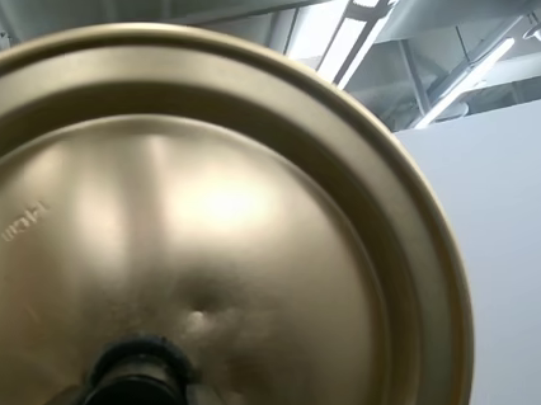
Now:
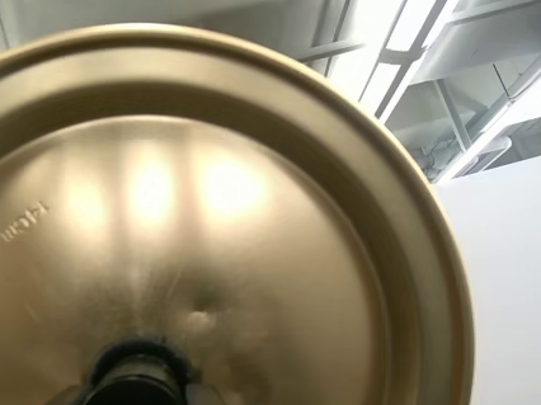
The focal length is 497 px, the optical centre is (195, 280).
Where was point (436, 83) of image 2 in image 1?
[400, 43]
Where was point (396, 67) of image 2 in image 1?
[362, 24]
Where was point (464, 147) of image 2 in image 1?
[423, 111]
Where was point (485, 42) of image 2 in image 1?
[450, 3]
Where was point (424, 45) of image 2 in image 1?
[391, 2]
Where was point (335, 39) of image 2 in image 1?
out of view
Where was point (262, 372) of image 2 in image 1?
moved
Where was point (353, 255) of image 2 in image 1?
moved
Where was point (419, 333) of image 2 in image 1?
moved
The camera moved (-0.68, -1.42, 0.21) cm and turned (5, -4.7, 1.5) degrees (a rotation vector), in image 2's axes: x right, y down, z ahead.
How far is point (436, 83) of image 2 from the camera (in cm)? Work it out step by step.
Same point in image 1: (400, 43)
Lens distortion: small
Without the rotation = (400, 43) rotated by (-5, 4.7, -1.5) degrees = (435, 81)
Disparity in y = 81 − 83 = -2 px, too small to triangulate
Depth ≈ 322.1 cm
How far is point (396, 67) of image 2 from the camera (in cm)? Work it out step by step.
Same point in image 1: (362, 24)
Lens distortion: small
Without the rotation = (362, 24) rotated by (-5, 4.7, -1.5) degrees = (395, 65)
Disparity in y = 65 − 67 = -2 px, too small to triangulate
Depth ≈ 192.1 cm
